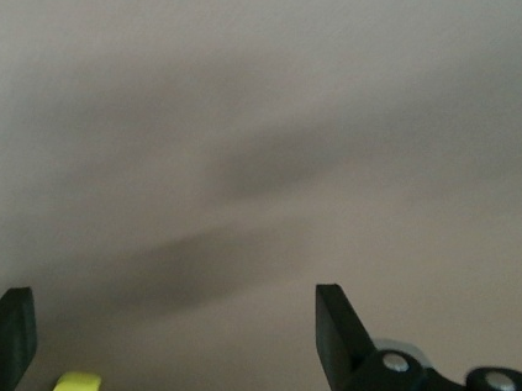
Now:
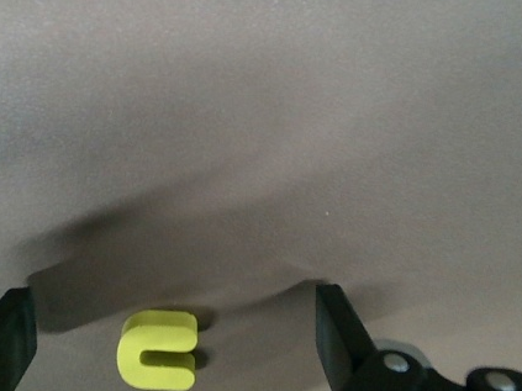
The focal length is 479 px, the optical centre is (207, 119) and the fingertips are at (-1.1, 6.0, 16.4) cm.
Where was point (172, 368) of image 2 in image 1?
out of view
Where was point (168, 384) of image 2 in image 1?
out of view
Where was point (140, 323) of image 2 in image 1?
[66, 380]
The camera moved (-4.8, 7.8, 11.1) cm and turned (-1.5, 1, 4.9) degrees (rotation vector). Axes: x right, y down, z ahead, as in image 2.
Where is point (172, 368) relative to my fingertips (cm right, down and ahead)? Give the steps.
Match in image 1: out of view, so can't triangulate
Depth by eye ≈ 14.5 cm
Right of the camera = (x - centre x) × depth / focal length = (172 - 207) × 14.5 / 479 = -1.1 cm
Down from the camera = (y - centre y) × depth / focal length = (368 - 119) × 14.5 / 479 = 7.5 cm
From the fingertips = (right, down, depth) - fingertips = (-1.1, 7.5, 14.5) - (-1.1, 6.0, 16.4) = (0.0, 1.5, -1.9) cm
Between the fingers? maybe
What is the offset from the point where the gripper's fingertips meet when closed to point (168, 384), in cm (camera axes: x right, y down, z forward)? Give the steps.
Match in image 1: out of view, so can't triangulate
Depth by eye ≈ 14.5 cm
Right of the camera = (x - centre x) × depth / focal length = (168 - 207) × 14.5 / 479 = -1.2 cm
Down from the camera = (y - centre y) × depth / focal length = (384 - 119) × 14.5 / 479 = 8.0 cm
From the fingertips = (right, down, depth) - fingertips = (-1.2, 8.0, 14.5) - (-1.1, 6.0, 16.4) = (-0.1, 2.0, -1.9) cm
Between the fingers? no
